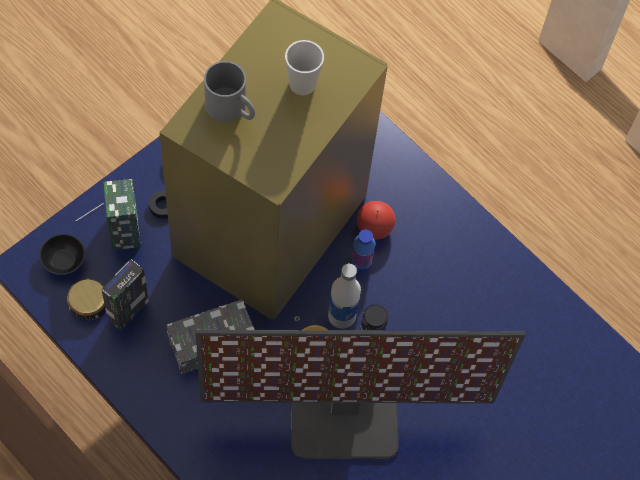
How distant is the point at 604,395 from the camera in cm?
305.7

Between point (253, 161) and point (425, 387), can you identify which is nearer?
point (253, 161)

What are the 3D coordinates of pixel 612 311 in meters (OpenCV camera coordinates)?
(0.796, 0.195, 3.957)

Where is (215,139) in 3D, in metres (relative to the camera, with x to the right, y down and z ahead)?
(-0.192, -0.184, 2.667)

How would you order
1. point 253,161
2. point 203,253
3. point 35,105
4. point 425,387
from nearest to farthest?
1. point 253,161
2. point 425,387
3. point 203,253
4. point 35,105

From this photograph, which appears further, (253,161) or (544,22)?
(544,22)

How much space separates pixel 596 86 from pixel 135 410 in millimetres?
1923

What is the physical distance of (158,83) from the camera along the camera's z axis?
13.787 feet

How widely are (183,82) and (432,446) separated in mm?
1628

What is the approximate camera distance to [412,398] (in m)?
2.883

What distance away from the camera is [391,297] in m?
3.132

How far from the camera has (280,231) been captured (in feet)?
8.928

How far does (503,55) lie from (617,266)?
737 mm

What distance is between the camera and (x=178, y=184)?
2.809 meters

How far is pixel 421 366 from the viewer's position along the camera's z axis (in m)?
2.723

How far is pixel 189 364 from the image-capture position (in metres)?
3.000

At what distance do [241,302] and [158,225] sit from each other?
287mm
